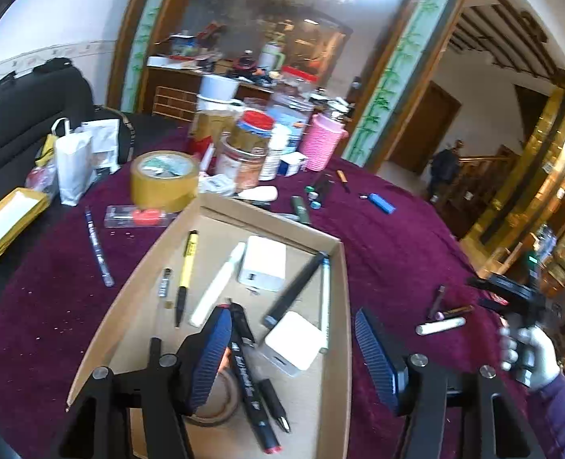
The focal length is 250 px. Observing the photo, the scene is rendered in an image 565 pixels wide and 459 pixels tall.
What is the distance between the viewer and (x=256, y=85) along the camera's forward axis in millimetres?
1114

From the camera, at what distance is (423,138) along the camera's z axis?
14.267 feet

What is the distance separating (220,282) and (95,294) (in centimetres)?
14.1

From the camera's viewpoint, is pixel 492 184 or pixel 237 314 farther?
pixel 492 184

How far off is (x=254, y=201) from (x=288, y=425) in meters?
0.320

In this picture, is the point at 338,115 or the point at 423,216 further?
the point at 423,216

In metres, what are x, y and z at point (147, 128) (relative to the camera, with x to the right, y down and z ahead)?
(-0.685, -0.519, 1.048)

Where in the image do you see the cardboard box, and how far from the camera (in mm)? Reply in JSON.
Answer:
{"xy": [346, 296], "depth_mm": 262}

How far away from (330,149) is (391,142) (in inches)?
36.68

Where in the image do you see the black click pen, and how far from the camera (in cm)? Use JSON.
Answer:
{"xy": [273, 405], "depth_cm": 16.8}

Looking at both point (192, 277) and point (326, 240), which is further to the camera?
point (326, 240)

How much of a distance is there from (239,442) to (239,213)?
275 mm

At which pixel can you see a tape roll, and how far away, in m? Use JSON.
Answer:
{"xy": [164, 180], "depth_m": 0.300}

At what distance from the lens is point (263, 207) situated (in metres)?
0.398

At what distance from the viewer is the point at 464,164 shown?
2.705 metres

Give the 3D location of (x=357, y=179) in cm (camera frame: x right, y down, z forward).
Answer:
(22.4, -15.3, 71.3)

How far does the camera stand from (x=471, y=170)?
2825mm

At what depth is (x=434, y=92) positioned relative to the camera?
3720 mm

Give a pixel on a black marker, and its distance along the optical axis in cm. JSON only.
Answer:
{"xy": [251, 381], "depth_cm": 17.7}

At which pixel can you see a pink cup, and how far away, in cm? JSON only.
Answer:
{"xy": [321, 147], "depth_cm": 58.6}

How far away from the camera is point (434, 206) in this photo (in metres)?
2.984

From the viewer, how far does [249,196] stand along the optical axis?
1.321 feet
